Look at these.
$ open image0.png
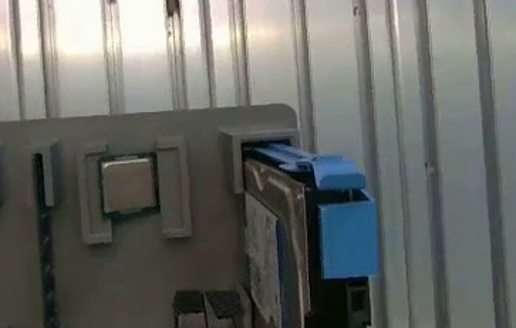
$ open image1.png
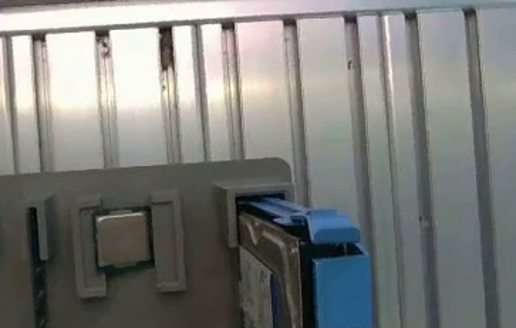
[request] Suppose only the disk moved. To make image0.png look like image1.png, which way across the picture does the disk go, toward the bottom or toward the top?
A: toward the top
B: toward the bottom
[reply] B: toward the bottom
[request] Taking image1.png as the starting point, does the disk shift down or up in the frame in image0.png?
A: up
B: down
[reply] A: up
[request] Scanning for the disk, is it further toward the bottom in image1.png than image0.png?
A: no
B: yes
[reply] B: yes
